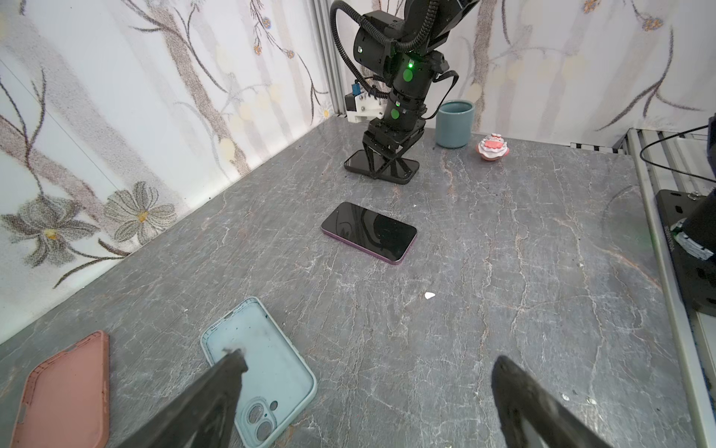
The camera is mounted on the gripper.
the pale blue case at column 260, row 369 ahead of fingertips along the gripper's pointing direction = 0.114 metres
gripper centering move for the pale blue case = left by 0.113 metres, down by 0.167 metres
